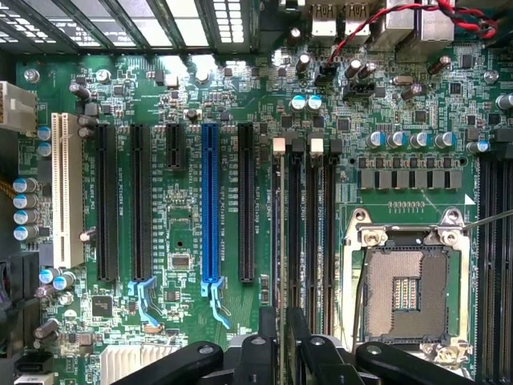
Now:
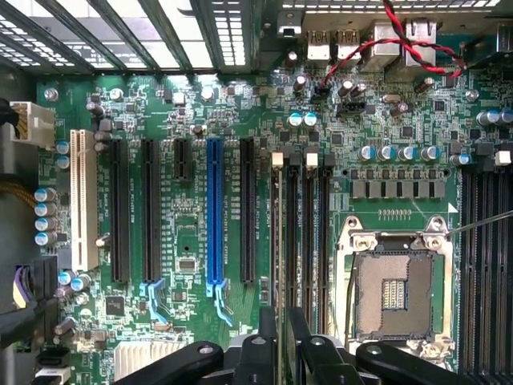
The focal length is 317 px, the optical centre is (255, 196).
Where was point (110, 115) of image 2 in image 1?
[96, 99]
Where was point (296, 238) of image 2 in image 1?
[299, 233]
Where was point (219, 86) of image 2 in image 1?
[215, 67]
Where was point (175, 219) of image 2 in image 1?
[168, 212]
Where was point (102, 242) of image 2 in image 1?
[87, 237]
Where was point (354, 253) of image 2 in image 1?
[364, 248]
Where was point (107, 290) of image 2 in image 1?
[94, 289]
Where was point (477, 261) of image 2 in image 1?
[496, 257]
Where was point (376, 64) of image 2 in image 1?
[386, 42]
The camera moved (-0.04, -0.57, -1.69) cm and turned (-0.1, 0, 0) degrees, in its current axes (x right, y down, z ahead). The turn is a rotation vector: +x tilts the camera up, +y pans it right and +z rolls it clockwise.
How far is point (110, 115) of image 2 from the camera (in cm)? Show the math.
In image 1: (96, 99)
Lens distortion: small
Corrected for the turn = (96, 99) rotated by (0.1, 0, 0) degrees = (96, 98)
Shift in y = 98 − 115 = -17 px
Pixels from centre = 98 − 196 = -98 px
Depth = (focal length × move down − pixels from centre × move ahead) / shift = (317 × (-0.57) − (-98) × (-1.69)) / (-17) = (-180.69 − 165.62) / (-17) = -346.31 / (-17) = 20.4 cm
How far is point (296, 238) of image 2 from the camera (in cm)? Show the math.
In image 1: (299, 233)
Lens distortion: small
Corrected for the turn = (299, 233) rotated by (0.1, 0, 0) degrees = (299, 232)
Shift in y = 232 − 238 = -6 px, too small to triangulate
Depth by eye ≈ 20.4 cm
